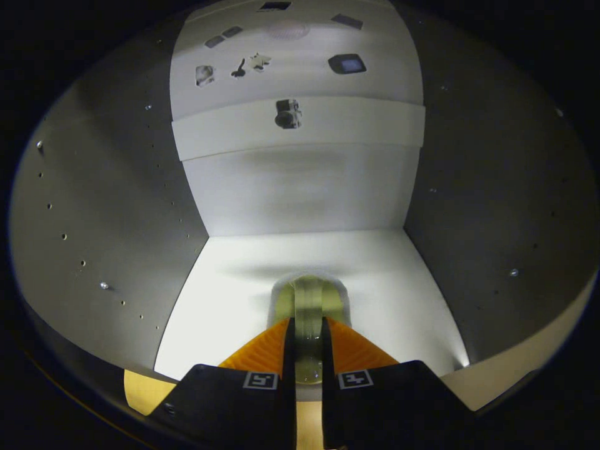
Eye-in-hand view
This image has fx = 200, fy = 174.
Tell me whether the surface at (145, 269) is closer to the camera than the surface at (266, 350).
no
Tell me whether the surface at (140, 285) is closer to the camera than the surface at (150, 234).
yes
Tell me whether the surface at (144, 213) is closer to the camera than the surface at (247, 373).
no
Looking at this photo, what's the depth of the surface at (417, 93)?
17.1 centimeters
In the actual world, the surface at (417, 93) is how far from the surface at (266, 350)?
32.5 centimeters
